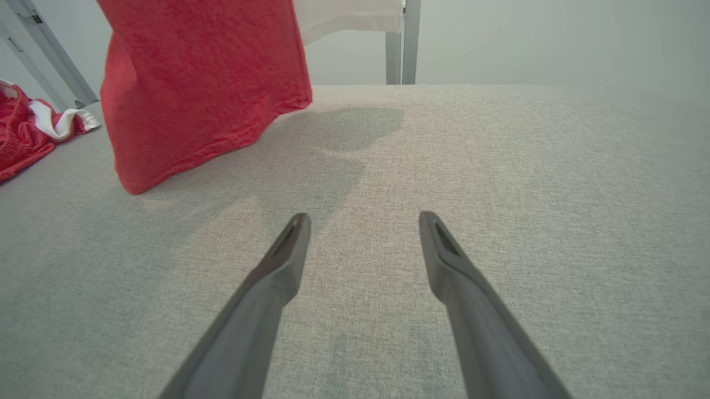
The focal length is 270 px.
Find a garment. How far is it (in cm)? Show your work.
Position in the image: (206, 78)
Endpoints: (101, 97), (310, 92)
Size in pixels = √((310 − 101)² + (97 − 92)²) = 209 px
Actual size ≈ 18.9 cm
Distance from the camera = focal length × actual size / size in pixels = 270 × 18.9 / 209 = 24.4 cm
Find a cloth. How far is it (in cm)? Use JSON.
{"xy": [55, 125], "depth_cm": 35.6}
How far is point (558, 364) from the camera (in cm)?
14.4
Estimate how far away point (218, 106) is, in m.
0.261
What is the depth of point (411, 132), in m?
0.296
